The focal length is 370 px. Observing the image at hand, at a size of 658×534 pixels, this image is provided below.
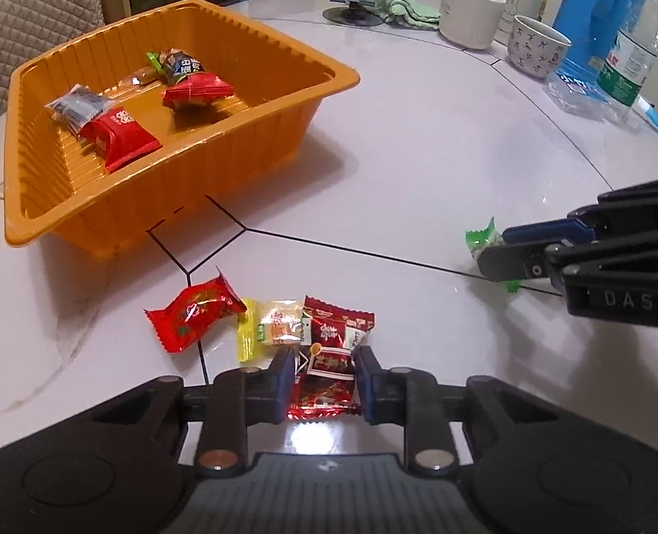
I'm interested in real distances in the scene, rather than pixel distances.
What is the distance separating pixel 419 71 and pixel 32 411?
1.460ft

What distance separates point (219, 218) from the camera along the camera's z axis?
22.1 cm

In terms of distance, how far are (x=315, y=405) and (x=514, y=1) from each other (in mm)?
587

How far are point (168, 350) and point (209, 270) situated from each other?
0.199 feet

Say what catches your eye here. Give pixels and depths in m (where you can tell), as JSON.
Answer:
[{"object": "dark red foil candy", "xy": [321, 396], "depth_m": 0.151}, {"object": "patterned cup", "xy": [537, 48], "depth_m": 0.353}, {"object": "quilted chair", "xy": [15, 16]}, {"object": "yellow candy", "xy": [272, 329], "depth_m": 0.161}, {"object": "water bottle", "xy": [638, 55]}, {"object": "blue jug", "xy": [604, 25]}]

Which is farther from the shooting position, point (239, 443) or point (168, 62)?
point (168, 62)

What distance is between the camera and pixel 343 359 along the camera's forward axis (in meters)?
0.150

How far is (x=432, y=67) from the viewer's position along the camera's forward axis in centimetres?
36.5

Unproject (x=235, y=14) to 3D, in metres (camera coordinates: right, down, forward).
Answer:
(-0.083, -0.224, 0.264)

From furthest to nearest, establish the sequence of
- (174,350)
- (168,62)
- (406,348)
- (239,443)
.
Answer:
1. (168,62)
2. (406,348)
3. (174,350)
4. (239,443)

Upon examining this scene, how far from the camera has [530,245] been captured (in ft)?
0.514

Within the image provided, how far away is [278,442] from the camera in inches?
6.03

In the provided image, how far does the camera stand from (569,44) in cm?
33.9

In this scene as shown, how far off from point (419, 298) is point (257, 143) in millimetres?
130

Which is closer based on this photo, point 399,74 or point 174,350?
point 174,350

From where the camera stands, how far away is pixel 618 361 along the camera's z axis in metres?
0.186

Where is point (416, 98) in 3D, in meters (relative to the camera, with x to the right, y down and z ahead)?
(0.084, -0.162, 0.320)

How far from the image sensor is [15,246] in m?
0.121
